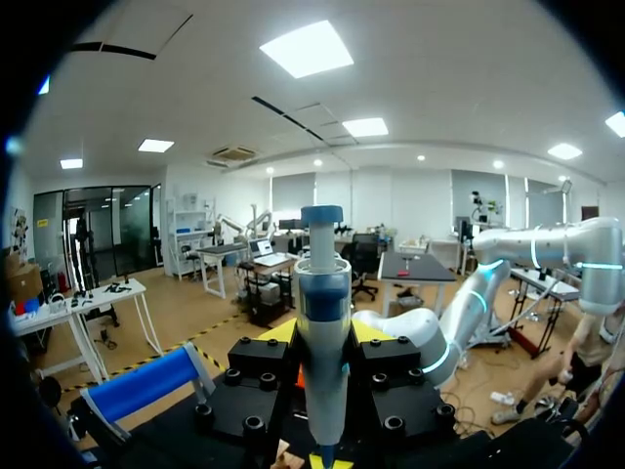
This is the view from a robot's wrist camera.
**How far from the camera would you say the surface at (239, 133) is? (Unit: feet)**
9.1 ft.

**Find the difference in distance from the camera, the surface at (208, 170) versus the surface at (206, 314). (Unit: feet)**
6.7 ft.

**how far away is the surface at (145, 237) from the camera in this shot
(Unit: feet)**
13.4 ft.

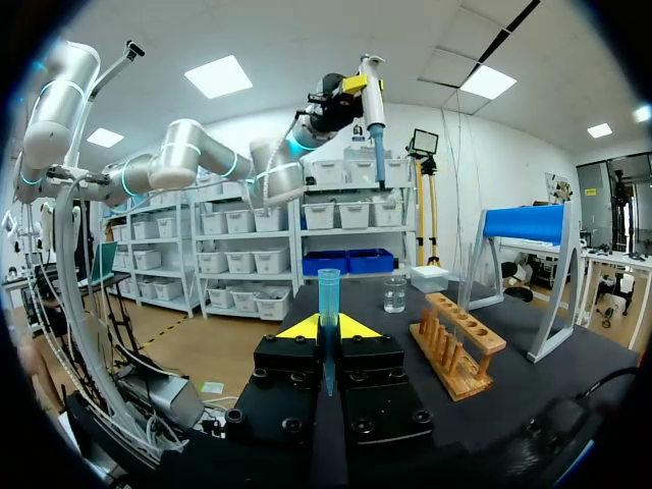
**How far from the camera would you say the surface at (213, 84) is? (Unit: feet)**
5.4 ft.

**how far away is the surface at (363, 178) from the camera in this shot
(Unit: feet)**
6.5 ft.

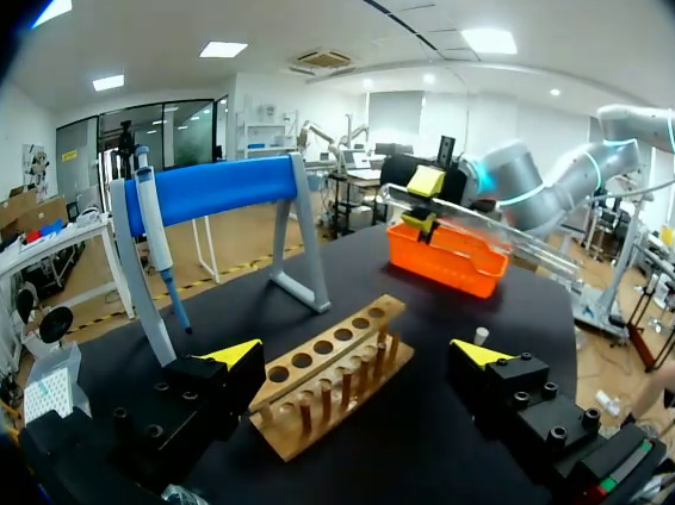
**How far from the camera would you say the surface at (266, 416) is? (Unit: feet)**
0.7 ft.

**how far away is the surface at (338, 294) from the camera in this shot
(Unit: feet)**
1.7 ft.

